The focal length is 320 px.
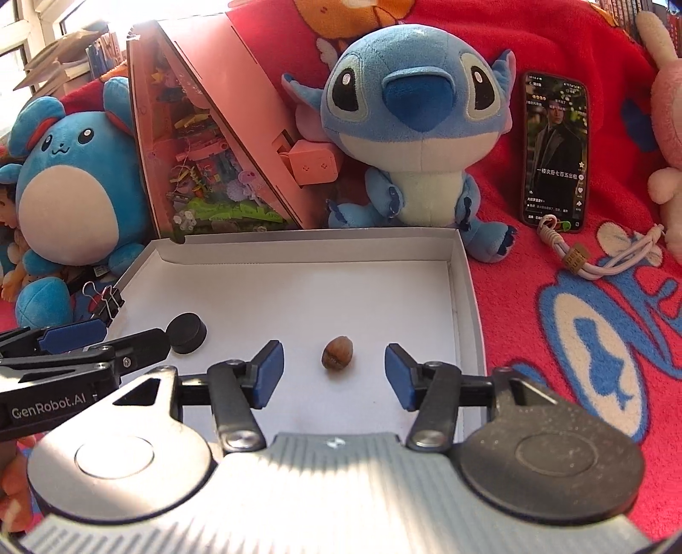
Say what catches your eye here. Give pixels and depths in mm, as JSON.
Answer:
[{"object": "phone", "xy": [553, 149], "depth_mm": 249}, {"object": "puck", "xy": [187, 333], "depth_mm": 224}, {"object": "Stitch plush", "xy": [417, 127], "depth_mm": 192}, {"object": "small brown nut", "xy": [337, 352], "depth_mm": 194}]

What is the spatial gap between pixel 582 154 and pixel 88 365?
1.375ft

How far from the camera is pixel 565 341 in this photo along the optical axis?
7.02 inches

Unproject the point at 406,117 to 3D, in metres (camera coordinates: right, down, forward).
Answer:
(0.045, -0.102, 0.189)

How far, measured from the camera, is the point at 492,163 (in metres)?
0.285

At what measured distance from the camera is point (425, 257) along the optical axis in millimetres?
253

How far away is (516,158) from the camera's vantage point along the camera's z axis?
10.78 inches

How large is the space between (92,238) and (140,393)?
0.288 meters

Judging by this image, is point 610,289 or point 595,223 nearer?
point 610,289

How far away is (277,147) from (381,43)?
12.7 centimetres

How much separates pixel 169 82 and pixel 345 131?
153 millimetres

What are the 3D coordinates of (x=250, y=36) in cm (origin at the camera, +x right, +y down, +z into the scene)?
(-9.0, -24.6, 25.6)

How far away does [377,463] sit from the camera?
0.049m

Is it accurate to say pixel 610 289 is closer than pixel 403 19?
Yes

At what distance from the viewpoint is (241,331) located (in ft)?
0.763

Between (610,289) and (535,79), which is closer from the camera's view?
(610,289)

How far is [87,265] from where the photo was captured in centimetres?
30.6

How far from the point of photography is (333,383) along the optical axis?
0.631 ft
